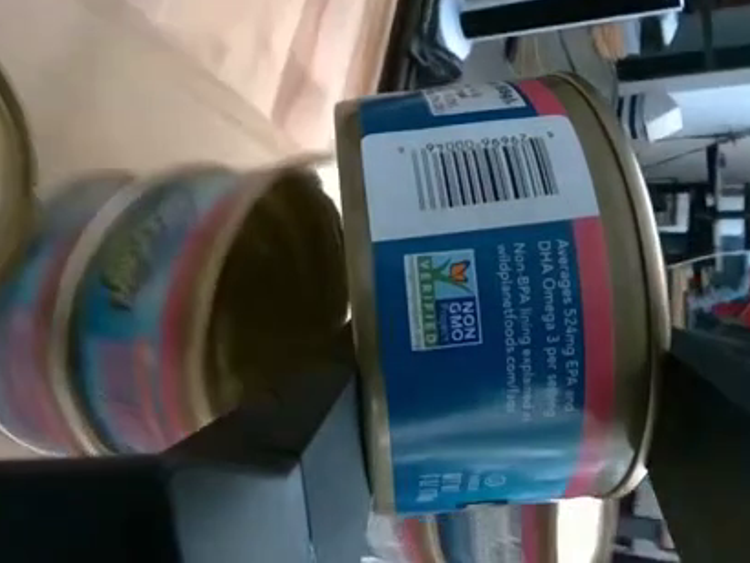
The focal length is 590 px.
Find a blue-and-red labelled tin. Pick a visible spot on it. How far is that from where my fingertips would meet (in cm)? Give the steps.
Where the fingertips would meet: at (516, 338), depth ≈ 10.9 cm
Blue-and-red labelled tin: at (6, 340), depth ≈ 13.6 cm
Ahead = object depth − fingertip depth = 13.6 − 10.9 = 2.7 cm
Right of the fingertips ≈ -11.5 cm
Down from the fingertips ≈ 0.5 cm
Distance = √(ahead² + right² + down²) = √(2.7² + (-11.5)² + 0.5²) = 11.8 cm
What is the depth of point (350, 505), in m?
0.07
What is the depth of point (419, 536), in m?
0.19
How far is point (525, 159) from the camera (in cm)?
8.8
